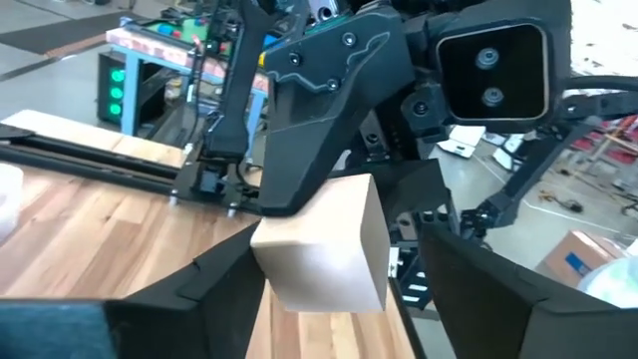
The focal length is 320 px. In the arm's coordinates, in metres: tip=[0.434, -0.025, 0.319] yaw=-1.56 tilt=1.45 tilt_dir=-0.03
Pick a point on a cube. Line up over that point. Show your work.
Cube: pixel (324, 244)
Where the gripper would land: (351, 238)
Gap right in the picture ~ -0.013 m
Gap up in the picture ~ -0.020 m
Picture right, in the arm's axes = (cos(yaw), sin(yaw)) = (cos(-1.56), sin(-1.56)) = (0.011, -1.000)
Picture up, in the arm's axes = (-sin(yaw), cos(yaw)) = (1.000, 0.011)
Move = gap right * picture right + gap up * picture up = -0.013 * (0.011, -1.000) + (-0.020) * (1.000, 0.011) = (-0.020, 0.013) m
New position = tip + move = (0.434, -0.025) + (-0.020, 0.013) = (0.414, -0.012) m
Distance to move = sqrt((-0.020)**2 + 0.013**2) = 0.024 m
Already lined up (within 0.02 m)? 0.024 >= 0.02, so no
